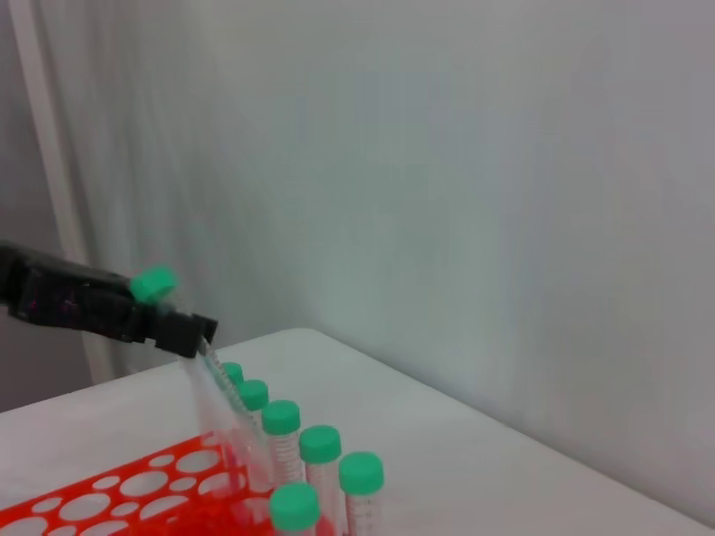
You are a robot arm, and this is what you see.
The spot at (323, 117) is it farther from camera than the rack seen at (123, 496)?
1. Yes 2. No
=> 1.
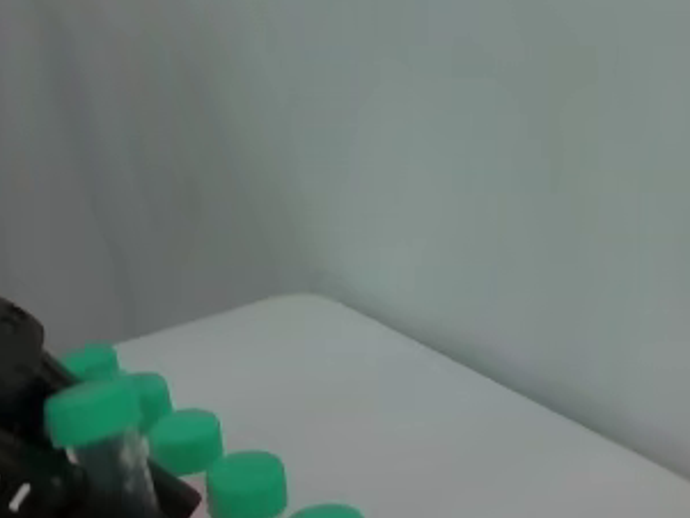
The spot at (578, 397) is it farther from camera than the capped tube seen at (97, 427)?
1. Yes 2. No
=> 1.
